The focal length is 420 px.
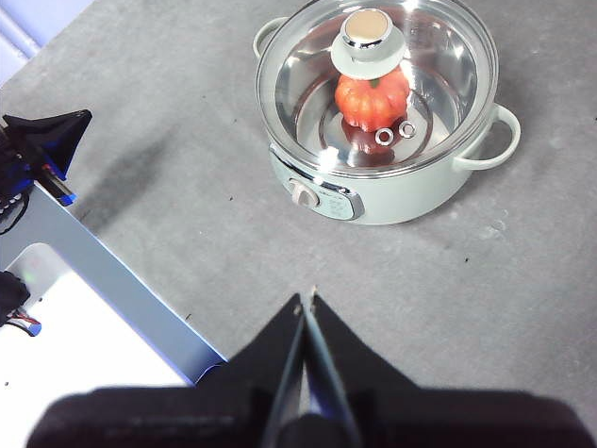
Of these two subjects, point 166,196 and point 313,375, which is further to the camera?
point 166,196

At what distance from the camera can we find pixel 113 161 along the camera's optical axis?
62.2cm

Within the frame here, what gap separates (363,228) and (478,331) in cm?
16.7

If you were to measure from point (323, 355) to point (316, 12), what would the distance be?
437 millimetres

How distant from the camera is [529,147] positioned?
1.664ft

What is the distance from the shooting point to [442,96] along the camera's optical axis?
19.40 inches

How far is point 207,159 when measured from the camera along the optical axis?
0.59 meters

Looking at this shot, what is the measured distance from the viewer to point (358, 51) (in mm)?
386

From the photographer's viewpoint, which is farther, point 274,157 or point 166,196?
point 166,196

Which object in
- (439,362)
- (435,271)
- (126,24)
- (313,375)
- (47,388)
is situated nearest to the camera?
(313,375)

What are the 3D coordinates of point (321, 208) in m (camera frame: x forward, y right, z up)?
(0.467, 0.025, 0.017)

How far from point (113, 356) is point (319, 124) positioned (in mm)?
374

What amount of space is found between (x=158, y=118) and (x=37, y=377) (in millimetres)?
378

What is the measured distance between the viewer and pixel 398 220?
18.68 inches

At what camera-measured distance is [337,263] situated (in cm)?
50.2

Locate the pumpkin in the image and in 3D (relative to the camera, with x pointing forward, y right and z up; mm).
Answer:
[371, 99], at (443, 76, 130)

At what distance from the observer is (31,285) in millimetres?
565

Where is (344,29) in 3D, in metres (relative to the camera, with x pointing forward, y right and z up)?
(0.384, 0.042, 0.176)
